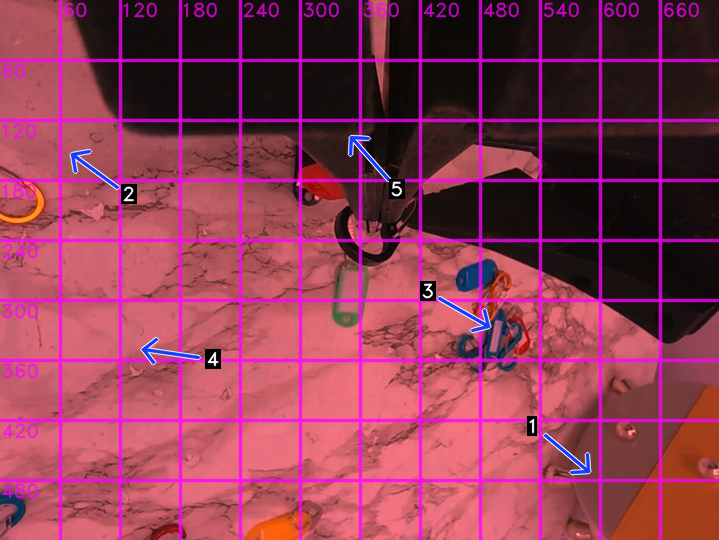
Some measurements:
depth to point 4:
25.0 centimeters
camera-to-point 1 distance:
48.2 centimeters
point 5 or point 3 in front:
Point 5
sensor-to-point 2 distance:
21.6 centimeters
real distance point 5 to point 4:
22.1 centimeters
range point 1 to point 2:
55.2 centimeters
